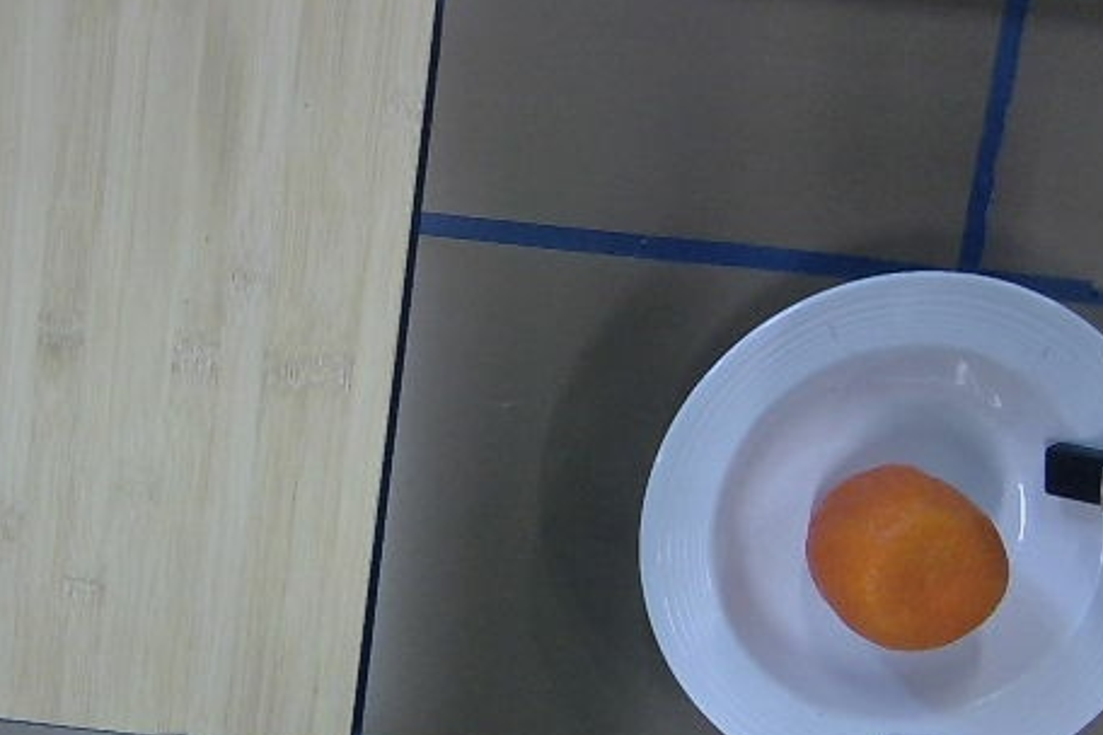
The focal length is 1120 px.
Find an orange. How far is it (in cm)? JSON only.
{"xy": [910, 562], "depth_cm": 43.9}
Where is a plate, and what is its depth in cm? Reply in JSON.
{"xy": [946, 373], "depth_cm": 46.9}
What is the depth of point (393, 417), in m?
0.491
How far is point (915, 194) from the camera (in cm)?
47.4
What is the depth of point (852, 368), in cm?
46.0
